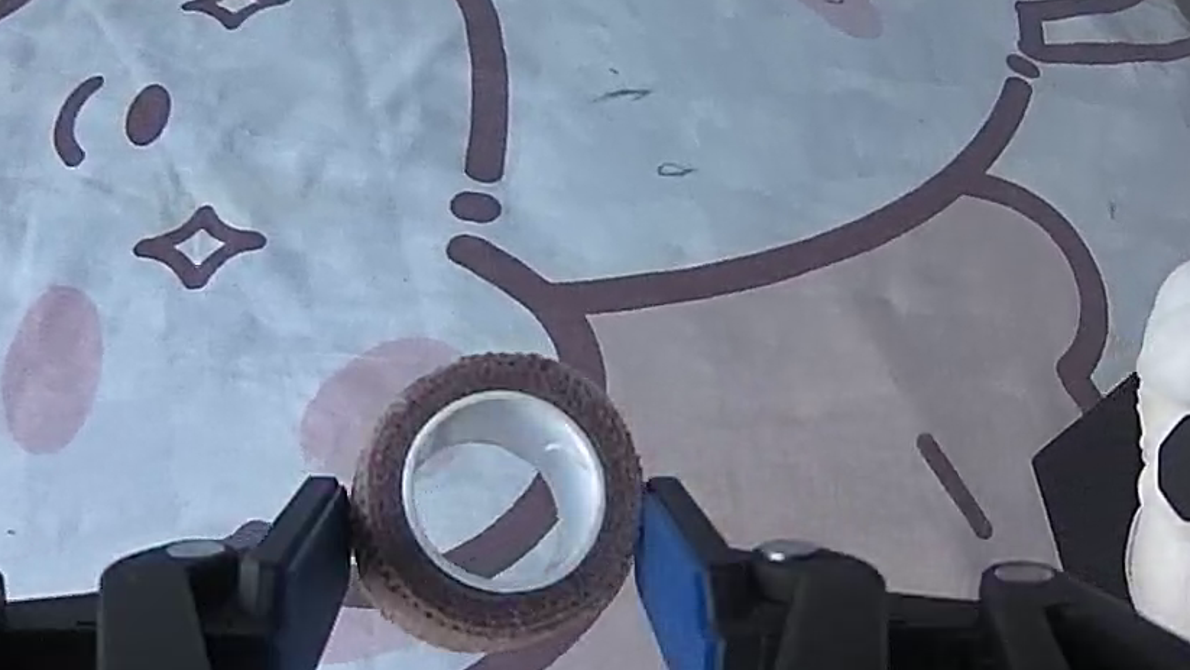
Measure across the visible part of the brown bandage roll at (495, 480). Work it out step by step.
True size ≈ 4.2 cm
Edges: (495, 355), (495, 649)
Size in the image = 649 − 355 = 294 px
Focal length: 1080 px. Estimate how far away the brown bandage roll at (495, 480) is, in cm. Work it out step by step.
Depth = focal length × true size ÷ size in the image = 1080 × 4.2 ÷ 294 = 15.4 cm
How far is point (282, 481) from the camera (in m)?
0.271
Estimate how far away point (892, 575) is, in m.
0.270
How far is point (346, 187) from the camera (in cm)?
32.4
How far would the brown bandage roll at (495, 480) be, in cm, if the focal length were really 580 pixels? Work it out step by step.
Depth = focal length × true size ÷ size in the image = 580 × 4.2 ÷ 294 = 8.3 cm
